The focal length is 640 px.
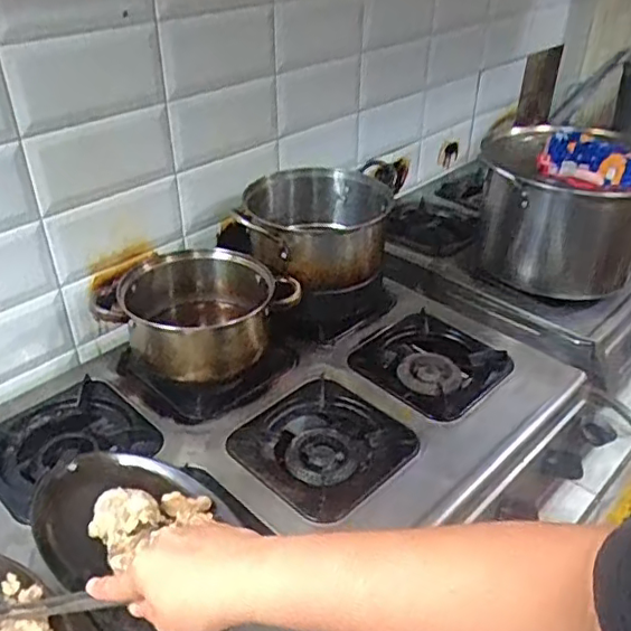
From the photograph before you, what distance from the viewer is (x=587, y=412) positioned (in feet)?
2.79

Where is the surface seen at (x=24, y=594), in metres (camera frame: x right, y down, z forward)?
(-0.252, 0.242, 0.555)

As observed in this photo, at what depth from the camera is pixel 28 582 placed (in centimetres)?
56.7

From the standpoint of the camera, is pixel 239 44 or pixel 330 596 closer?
pixel 330 596

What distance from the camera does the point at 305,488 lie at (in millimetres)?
721

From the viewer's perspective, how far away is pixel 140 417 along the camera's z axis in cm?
80.2

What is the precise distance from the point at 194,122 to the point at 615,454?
33.47 inches

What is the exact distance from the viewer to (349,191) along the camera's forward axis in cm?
100.2

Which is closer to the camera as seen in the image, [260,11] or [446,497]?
[446,497]

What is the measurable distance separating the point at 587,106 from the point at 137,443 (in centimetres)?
100.0

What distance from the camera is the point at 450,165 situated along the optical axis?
147.6cm

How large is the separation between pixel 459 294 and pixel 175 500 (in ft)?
1.96

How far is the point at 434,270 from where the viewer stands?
1098mm

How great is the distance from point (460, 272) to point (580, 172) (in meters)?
0.26

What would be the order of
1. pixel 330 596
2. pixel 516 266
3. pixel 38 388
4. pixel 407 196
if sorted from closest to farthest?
pixel 330 596 → pixel 38 388 → pixel 516 266 → pixel 407 196

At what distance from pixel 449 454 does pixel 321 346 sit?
0.851 feet

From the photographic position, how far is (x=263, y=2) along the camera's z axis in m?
0.96

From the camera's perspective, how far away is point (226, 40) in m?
1.08

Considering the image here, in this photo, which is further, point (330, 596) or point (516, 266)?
point (516, 266)

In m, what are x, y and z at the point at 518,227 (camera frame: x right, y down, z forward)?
(0.332, -0.143, 1.049)

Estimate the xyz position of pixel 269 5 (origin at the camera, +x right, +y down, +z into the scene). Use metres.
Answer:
(-0.069, -0.458, 0.948)

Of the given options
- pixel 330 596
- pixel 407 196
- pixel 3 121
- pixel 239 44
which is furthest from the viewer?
pixel 407 196

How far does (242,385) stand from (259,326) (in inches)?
3.56
